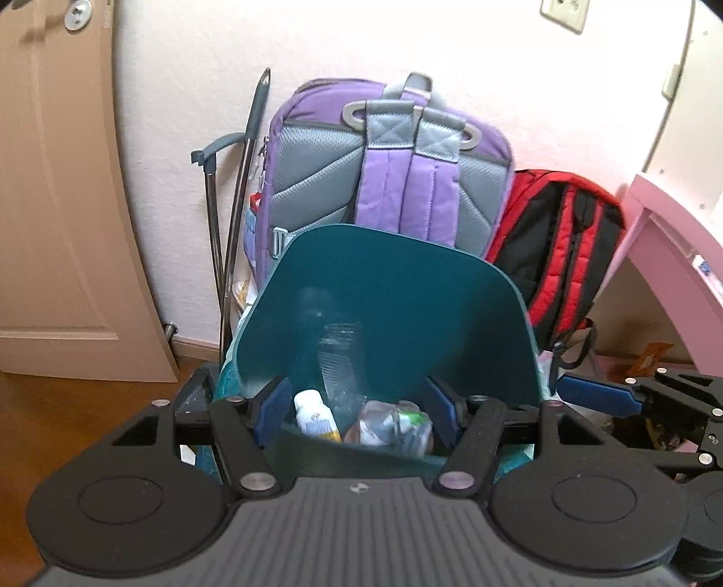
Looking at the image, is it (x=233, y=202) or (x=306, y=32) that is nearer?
(x=306, y=32)

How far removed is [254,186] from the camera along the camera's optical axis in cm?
51.1

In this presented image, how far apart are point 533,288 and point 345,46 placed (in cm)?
50.3

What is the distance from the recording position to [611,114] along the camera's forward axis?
40.2 centimetres

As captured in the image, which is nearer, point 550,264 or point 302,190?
point 302,190

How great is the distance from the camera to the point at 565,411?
0.081 metres

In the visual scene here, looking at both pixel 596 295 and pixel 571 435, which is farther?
pixel 596 295

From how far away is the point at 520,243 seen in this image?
1.686ft

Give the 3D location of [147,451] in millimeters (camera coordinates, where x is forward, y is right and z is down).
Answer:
(60, -47, 35)

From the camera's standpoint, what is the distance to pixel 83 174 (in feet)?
1.350

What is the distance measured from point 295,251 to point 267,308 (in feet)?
0.236

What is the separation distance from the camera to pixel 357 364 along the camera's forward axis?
434 mm

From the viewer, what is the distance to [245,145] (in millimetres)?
482

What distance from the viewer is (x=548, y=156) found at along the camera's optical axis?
0.483 metres

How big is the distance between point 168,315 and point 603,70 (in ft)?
3.689

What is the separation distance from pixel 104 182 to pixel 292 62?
14.66 inches

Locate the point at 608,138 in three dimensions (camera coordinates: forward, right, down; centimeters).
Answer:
(43.5, 46.0, -29.1)

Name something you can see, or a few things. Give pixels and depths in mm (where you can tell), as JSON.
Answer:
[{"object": "teal trash bin", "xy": [398, 307], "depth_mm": 391}, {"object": "crumpled plastic wrapper", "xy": [391, 425]}]
